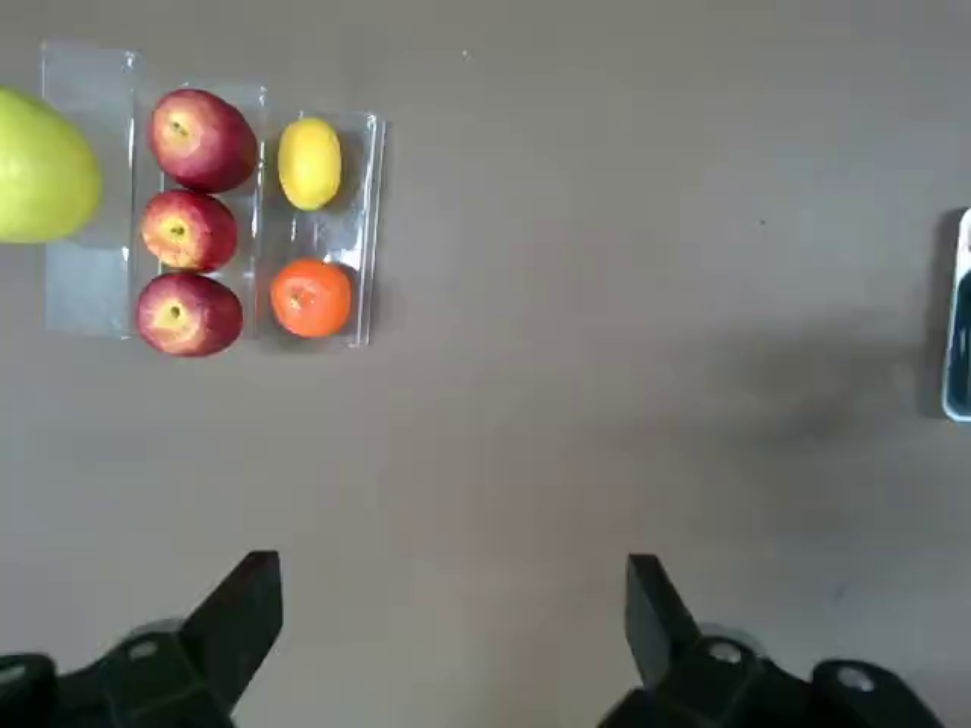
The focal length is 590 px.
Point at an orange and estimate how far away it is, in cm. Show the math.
Pixel: (311, 288)
Edge pixels: (272, 298), (351, 298)
Size in the image = 351 − 272 = 79 px
Actual size ≈ 7.3 cm
Depth = focal length × actual size / size in the image = 590 × 7.3 / 79 = 54.5 cm
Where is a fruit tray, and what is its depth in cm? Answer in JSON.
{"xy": [106, 90], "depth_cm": 47.7}
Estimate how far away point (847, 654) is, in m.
0.629
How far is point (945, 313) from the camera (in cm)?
56.9
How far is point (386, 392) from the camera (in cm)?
63.8
